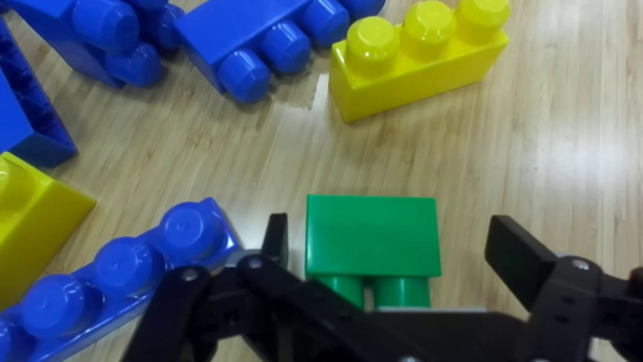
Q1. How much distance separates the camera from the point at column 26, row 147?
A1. around 0.199m

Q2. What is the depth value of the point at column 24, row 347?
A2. around 0.167m

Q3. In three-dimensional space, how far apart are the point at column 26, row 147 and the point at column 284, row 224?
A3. around 0.159m

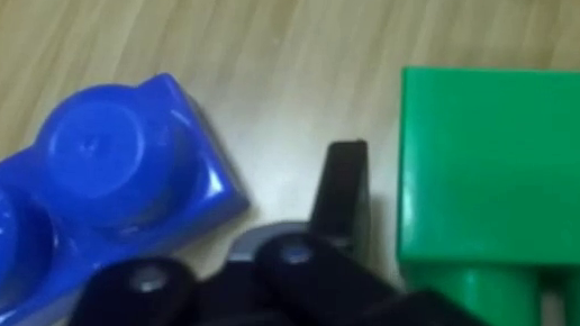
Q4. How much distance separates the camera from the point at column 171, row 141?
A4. around 0.168m

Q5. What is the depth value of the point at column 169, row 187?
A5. around 0.172m

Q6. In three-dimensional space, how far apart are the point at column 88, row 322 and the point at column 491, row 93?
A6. around 0.083m

